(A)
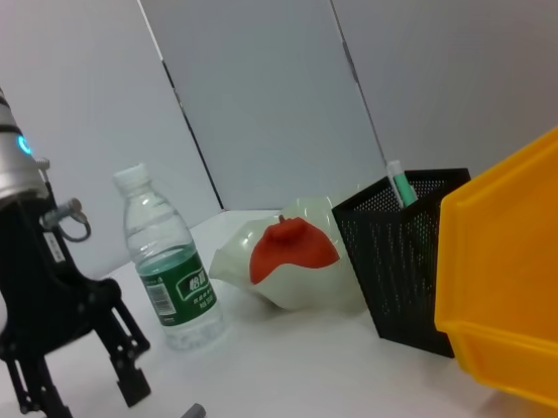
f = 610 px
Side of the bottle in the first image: left.
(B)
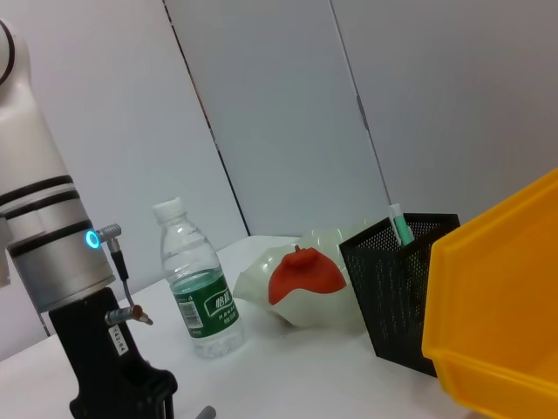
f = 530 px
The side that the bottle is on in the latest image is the left.
